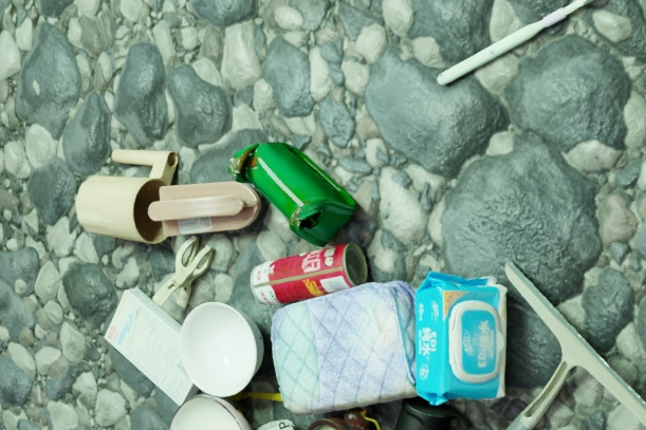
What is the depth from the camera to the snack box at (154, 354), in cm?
130.3
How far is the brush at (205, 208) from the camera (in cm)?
119.9
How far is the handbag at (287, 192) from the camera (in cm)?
110.9
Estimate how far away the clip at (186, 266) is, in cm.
125.5
